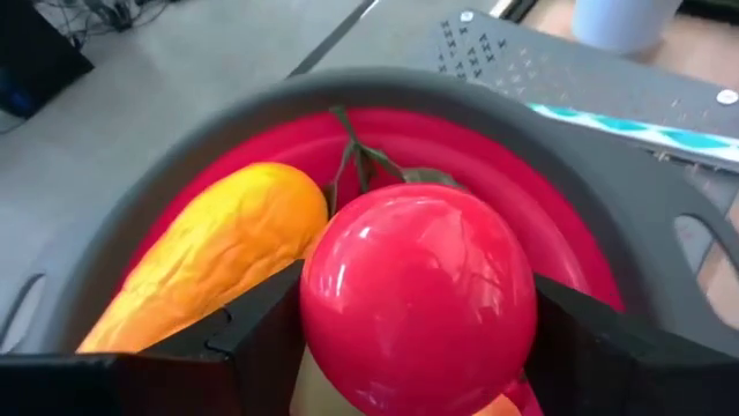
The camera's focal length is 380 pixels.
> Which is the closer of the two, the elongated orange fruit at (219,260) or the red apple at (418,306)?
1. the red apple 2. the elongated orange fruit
1.
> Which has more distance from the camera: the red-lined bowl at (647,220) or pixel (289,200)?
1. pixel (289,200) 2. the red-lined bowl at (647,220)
1.
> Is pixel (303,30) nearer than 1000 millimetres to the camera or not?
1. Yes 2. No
2.
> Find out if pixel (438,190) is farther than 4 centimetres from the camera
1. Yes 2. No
1.
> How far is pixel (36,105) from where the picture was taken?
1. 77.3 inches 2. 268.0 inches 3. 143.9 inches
1.
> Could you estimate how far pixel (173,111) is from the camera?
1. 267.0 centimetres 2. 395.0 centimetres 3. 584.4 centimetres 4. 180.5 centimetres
4.
